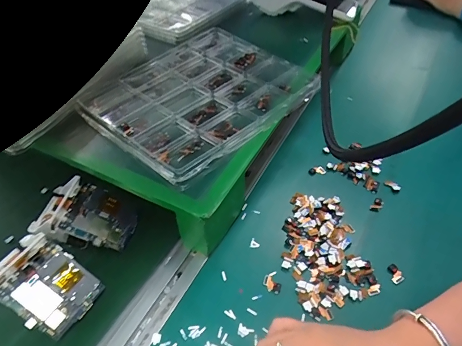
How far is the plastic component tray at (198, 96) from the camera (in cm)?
51.7
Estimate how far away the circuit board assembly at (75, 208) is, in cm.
44.6
